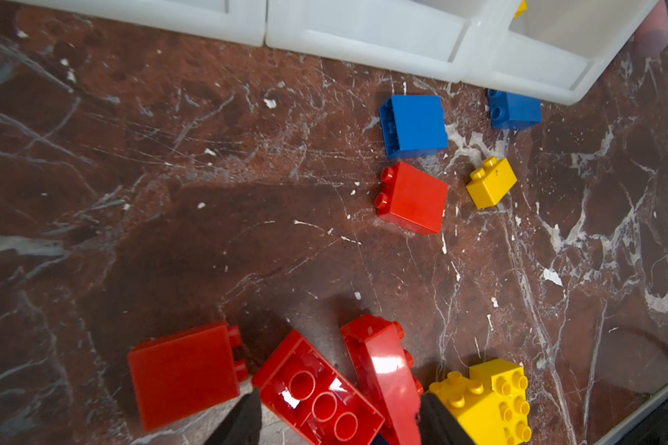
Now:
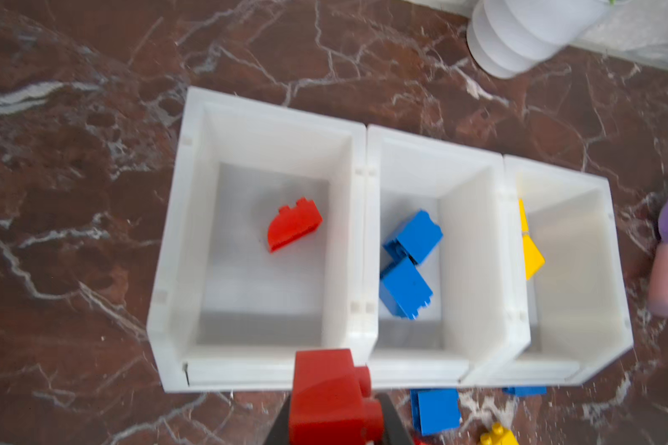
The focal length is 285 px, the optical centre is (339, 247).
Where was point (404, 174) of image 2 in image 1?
out of view
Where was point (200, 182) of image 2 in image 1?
out of view
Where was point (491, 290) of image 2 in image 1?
out of view
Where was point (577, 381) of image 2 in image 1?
[578, 94]
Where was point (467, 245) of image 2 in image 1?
out of view
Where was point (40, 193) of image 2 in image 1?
out of view
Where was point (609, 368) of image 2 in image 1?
[595, 119]
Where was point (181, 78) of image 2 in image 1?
out of view
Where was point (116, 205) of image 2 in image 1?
out of view
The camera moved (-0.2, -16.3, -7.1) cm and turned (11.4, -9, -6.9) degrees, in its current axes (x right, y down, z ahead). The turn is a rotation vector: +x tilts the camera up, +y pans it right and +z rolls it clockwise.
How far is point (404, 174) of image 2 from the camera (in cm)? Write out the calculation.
Match in image 1: out of view, so can't triangulate
Depth: about 25.7 cm
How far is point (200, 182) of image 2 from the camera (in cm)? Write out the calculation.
Match in image 1: out of view, so can't triangulate
Depth: about 19.0 cm
